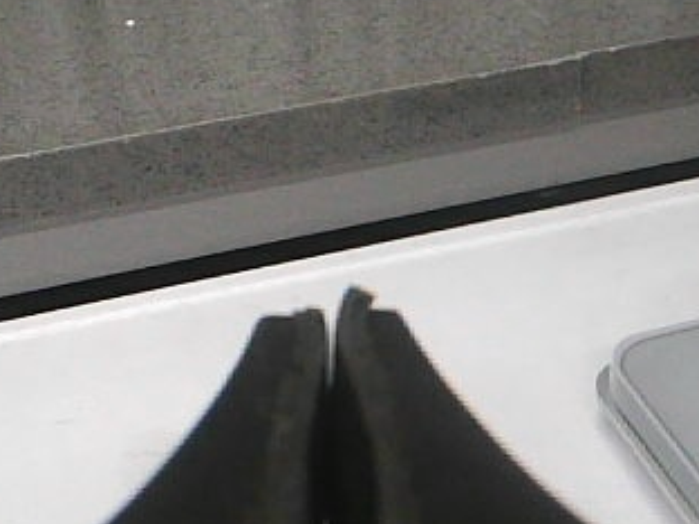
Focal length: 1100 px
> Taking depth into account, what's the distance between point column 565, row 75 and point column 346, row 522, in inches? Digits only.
20.3
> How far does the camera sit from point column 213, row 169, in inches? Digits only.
22.3
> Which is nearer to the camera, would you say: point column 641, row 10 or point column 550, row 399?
point column 550, row 399
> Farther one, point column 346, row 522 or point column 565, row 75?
point column 565, row 75
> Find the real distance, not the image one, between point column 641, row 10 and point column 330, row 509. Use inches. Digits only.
22.5
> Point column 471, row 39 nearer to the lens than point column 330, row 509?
nope
